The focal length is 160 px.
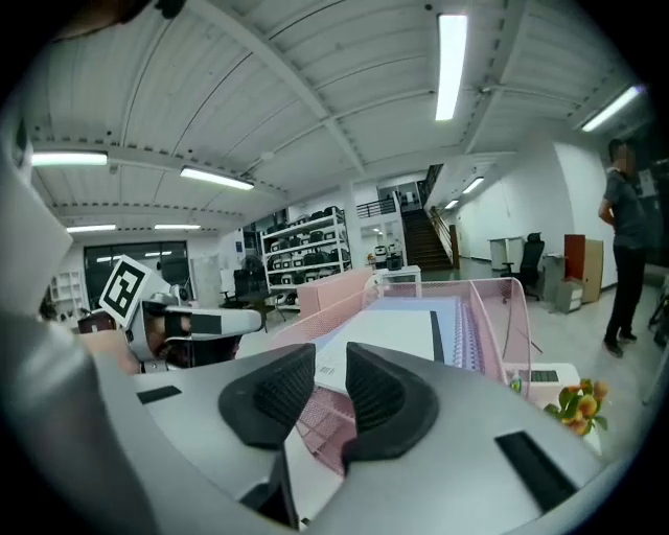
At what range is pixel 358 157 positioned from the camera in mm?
2408

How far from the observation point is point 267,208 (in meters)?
4.047

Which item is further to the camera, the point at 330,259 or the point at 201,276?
the point at 201,276

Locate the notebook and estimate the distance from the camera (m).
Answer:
(387,340), 0.210 m

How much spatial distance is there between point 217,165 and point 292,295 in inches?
122.30

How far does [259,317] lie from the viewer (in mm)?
172

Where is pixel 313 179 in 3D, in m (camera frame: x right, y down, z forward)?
(-0.423, -1.907, 3.236)

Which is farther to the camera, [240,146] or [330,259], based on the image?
[330,259]

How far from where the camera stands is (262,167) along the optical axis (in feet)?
8.040

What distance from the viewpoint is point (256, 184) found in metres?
2.852

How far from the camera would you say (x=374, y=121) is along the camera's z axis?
1686 millimetres

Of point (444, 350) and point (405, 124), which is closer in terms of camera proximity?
point (444, 350)

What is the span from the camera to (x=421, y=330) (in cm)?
21.2

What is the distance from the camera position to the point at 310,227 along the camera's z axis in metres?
3.294

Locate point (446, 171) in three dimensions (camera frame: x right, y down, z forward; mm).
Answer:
(2818, -2288, 3031)

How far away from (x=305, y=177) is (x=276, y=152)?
104.7 cm

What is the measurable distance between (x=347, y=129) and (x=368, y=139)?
0.438 meters

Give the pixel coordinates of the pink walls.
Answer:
[503,312]

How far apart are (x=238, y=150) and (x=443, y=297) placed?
2.862 metres
